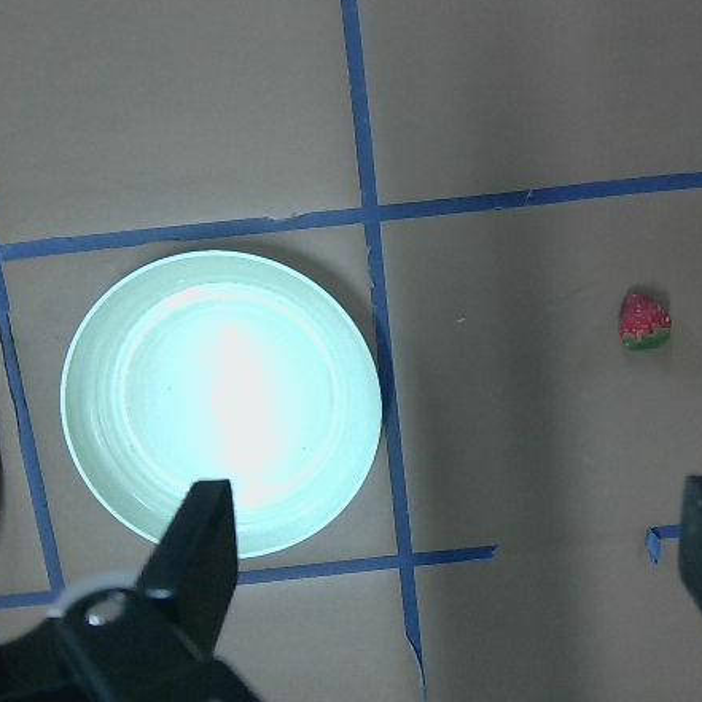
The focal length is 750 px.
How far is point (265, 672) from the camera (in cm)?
52.2
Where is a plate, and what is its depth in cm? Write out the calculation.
Position in the image: (215, 366)
Edge pixels: (62, 373), (379, 428)
Size in the image = sqrt((379 - 62)^2 + (428 - 373)^2) = 322 px
Real size: about 19.8 cm
Depth = focal length * real size / size in the image = 750 * 19.8 / 322 = 46.1 cm
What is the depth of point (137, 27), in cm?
43.6
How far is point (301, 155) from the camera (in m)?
0.454
